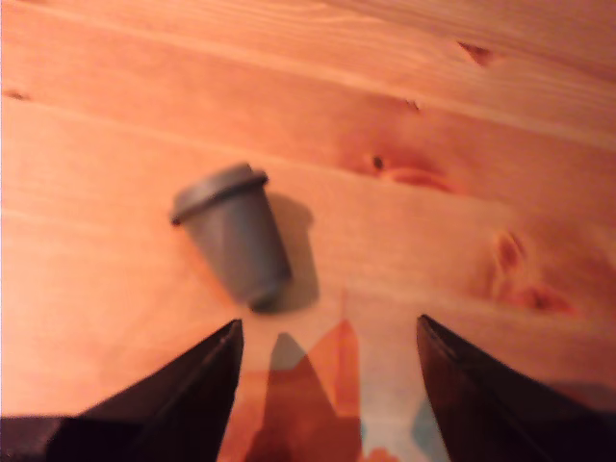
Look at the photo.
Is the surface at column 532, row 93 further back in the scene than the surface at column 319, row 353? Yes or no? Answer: yes
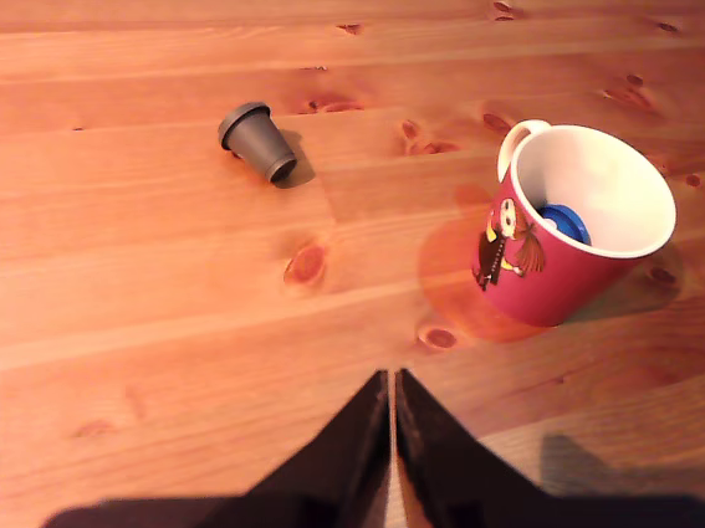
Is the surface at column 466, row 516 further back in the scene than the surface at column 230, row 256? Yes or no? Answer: no
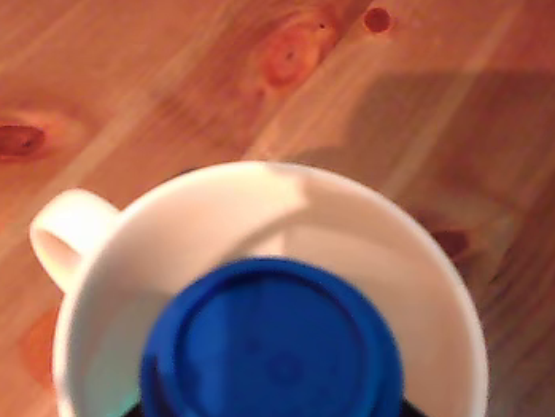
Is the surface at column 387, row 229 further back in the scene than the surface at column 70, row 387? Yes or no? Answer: yes
